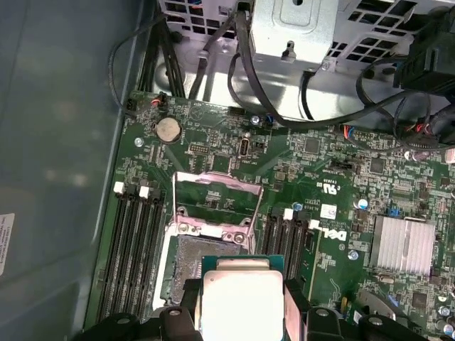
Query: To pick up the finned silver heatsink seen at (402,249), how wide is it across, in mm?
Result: 47
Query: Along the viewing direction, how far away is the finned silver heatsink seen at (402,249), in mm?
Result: 227
